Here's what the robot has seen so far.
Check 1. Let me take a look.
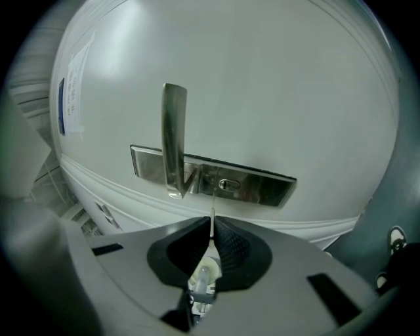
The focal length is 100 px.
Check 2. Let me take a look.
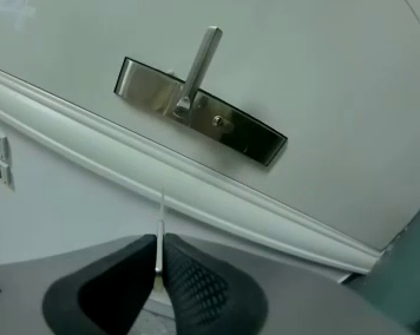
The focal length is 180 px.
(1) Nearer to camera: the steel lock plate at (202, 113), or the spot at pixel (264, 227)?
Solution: steel lock plate at (202, 113)
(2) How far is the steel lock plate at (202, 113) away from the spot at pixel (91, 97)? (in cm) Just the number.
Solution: 22
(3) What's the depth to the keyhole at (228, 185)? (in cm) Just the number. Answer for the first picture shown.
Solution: 17
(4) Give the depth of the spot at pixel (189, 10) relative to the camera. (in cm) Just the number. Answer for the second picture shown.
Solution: 22
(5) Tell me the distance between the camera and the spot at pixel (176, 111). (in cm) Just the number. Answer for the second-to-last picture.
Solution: 8
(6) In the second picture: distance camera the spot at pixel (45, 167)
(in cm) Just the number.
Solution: 34
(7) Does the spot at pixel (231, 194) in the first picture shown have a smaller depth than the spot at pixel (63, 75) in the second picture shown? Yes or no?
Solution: yes
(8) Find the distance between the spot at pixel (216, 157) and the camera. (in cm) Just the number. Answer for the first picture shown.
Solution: 16
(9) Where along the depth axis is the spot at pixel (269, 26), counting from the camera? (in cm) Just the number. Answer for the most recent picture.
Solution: 25
